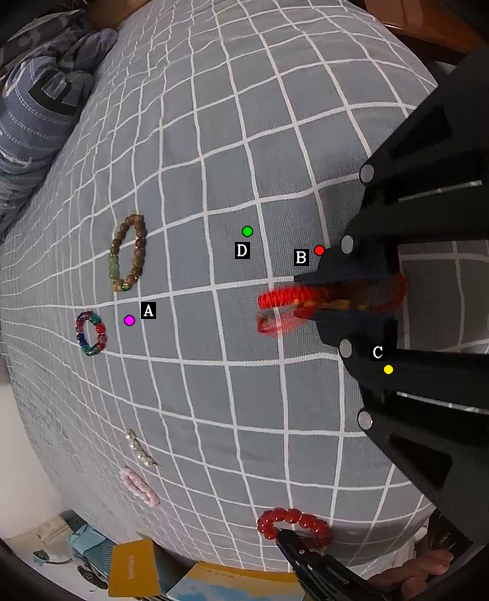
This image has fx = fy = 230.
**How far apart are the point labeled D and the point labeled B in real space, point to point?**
44mm

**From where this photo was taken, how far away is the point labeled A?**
183mm

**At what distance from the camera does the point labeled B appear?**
116mm

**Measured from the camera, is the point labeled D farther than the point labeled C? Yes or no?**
yes

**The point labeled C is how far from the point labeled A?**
191mm

